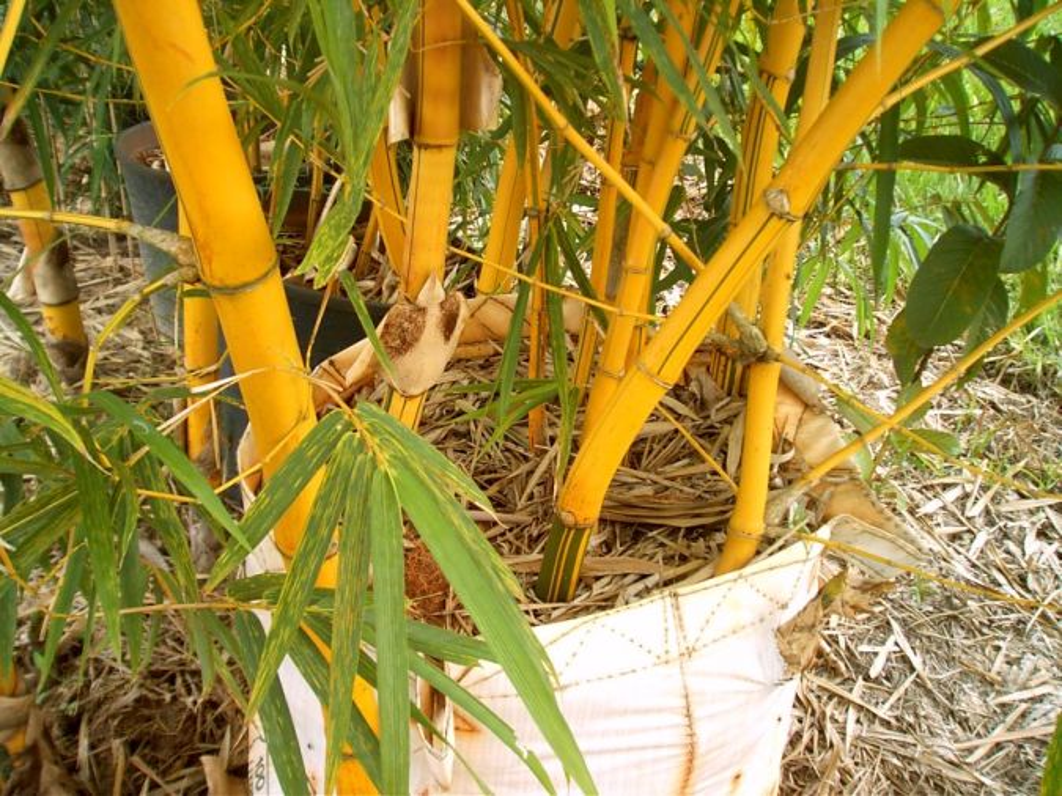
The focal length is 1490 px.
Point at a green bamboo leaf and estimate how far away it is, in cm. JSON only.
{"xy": [488, 604], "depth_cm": 78.3}
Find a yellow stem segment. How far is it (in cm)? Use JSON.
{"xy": [604, 228], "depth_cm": 123.4}
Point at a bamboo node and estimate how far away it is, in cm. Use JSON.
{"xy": [243, 283], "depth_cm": 85.9}
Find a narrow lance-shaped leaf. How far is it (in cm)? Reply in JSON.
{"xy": [302, 568], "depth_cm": 80.7}
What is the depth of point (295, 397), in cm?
92.7
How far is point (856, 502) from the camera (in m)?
1.27
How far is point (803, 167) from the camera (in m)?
0.94
